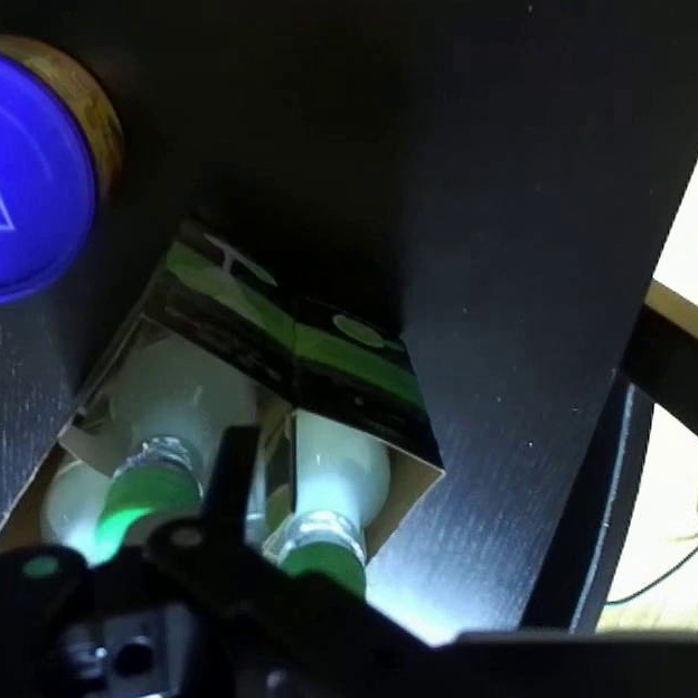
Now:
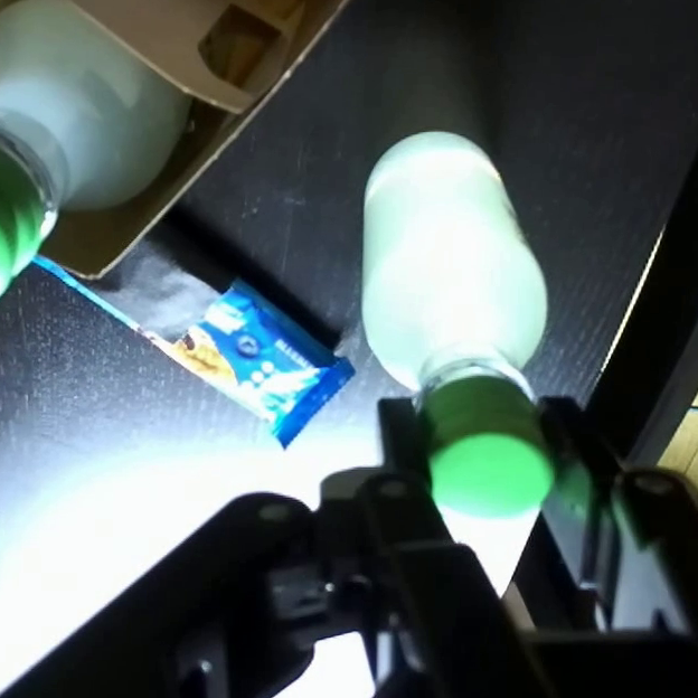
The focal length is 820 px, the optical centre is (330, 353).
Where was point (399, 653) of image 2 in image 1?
on the gripper
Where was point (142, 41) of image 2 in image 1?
hidden
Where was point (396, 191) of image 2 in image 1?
hidden
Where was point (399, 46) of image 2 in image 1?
hidden
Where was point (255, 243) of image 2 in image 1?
hidden
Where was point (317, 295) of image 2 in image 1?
hidden
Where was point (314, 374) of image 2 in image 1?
hidden
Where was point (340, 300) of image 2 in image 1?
hidden
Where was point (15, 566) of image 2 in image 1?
out of view
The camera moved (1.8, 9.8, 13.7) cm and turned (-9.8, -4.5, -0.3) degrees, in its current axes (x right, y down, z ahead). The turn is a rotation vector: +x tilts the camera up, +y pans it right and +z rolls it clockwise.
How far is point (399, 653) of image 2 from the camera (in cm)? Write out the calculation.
In image 1: it moves with the camera, so can't triangulate
Depth ≈ 9.5 cm
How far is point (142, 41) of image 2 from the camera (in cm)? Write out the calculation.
In image 1: hidden, so can't triangulate
Depth ≈ 16.8 cm
